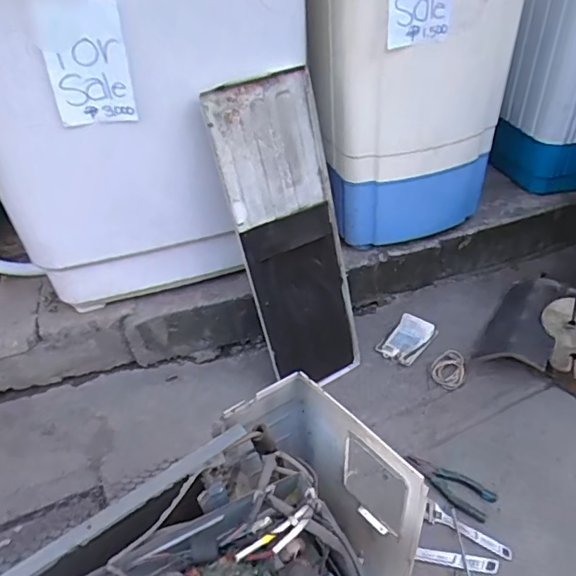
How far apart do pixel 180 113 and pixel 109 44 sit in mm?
169

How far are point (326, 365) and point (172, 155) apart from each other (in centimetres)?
65.4

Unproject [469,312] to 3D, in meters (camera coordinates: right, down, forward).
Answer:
(0.505, 0.068, 1.401)

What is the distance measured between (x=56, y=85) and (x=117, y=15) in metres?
0.170

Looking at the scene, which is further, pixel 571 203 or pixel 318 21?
pixel 571 203

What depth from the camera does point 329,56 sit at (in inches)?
48.17

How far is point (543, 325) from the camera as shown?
1194mm

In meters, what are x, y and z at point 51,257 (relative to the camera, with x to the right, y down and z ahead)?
(-0.554, -0.072, 1.178)

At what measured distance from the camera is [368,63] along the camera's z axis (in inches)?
46.42

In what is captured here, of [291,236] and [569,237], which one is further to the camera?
[569,237]

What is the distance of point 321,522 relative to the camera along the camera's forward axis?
61.9 cm

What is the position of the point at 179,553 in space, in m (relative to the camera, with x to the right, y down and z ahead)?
(-0.124, 0.302, 0.574)

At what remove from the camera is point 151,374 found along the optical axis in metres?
1.395

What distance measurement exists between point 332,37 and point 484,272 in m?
0.815

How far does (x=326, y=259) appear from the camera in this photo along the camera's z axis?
4.059 ft

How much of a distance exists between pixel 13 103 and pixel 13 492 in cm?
85.2

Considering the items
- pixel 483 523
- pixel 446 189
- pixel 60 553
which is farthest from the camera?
pixel 446 189

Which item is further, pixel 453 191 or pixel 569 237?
pixel 569 237

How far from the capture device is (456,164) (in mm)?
1265

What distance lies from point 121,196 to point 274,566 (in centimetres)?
81.7

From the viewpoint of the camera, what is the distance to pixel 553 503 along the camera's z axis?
1043 mm

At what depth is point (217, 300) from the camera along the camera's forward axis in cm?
131.2

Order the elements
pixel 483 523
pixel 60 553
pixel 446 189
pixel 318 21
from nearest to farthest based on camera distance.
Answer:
1. pixel 60 553
2. pixel 483 523
3. pixel 318 21
4. pixel 446 189
